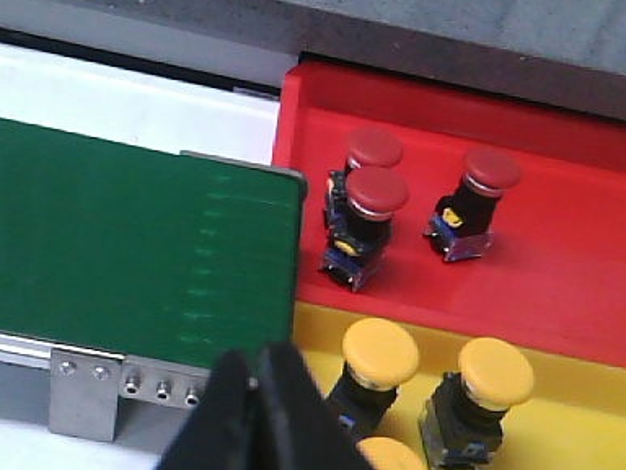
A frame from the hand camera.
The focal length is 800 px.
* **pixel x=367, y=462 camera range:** 3.4 inches
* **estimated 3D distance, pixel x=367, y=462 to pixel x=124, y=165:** 15.5 inches
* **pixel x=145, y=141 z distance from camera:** 23.3 inches
